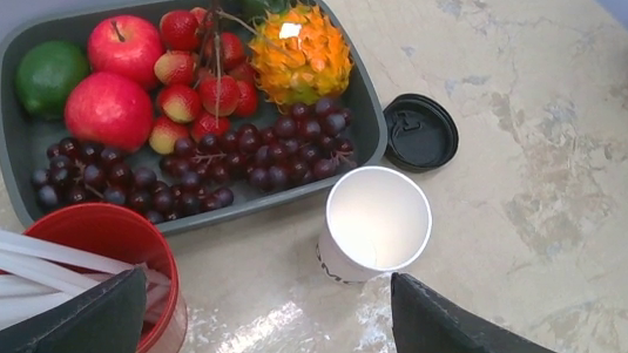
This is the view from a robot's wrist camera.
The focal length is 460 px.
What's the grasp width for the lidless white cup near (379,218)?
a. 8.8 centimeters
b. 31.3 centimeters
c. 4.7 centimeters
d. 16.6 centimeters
a.
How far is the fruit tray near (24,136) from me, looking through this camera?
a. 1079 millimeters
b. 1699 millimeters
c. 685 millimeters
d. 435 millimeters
d.
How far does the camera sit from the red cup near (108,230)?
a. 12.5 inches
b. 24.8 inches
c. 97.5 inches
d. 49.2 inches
a.
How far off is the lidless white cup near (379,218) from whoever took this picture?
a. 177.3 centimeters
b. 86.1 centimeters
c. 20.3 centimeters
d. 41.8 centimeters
d.
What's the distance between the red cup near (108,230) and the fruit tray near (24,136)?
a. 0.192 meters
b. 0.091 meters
a.
